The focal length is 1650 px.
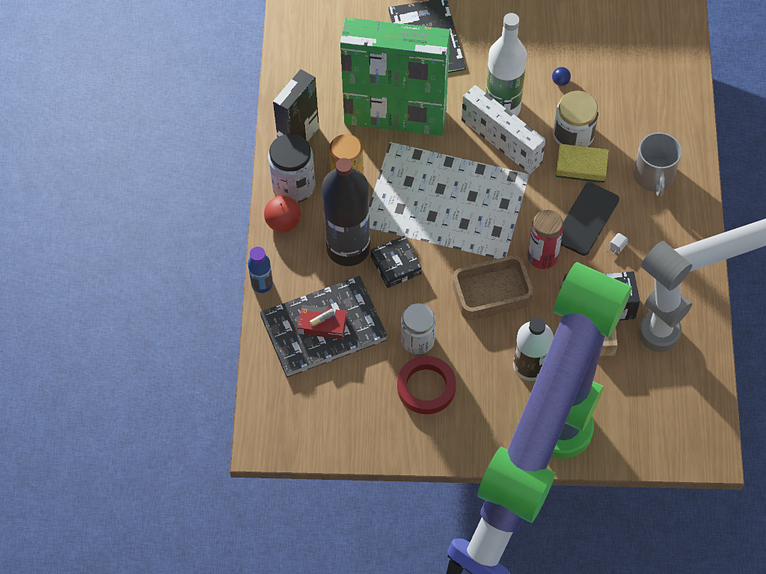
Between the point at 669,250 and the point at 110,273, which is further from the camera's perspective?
the point at 110,273

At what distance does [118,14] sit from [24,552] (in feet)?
4.957

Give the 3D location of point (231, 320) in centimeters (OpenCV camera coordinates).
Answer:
(-36.8, 8.1, 400.2)

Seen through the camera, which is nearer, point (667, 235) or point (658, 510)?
point (667, 235)

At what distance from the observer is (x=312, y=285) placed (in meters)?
3.267

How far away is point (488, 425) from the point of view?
3124mm

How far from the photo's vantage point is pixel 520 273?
3263mm

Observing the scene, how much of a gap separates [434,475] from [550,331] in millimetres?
345

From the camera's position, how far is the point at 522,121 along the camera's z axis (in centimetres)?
333.4

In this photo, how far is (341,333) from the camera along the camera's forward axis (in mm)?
3166

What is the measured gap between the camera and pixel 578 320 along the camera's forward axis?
263.3cm

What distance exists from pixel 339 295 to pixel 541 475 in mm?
743

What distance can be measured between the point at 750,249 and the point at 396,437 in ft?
2.433

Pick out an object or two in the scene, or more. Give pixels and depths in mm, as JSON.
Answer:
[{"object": "battery", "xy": [322, 318], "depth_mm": 3166}]

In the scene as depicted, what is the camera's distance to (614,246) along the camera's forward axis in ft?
10.765

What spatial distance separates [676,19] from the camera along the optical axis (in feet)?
11.690

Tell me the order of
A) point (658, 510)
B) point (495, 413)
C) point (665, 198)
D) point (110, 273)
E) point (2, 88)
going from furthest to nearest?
point (2, 88) > point (110, 273) > point (658, 510) > point (665, 198) > point (495, 413)

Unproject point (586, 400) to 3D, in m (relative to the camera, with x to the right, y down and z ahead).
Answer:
(0.361, 0.203, 2.931)
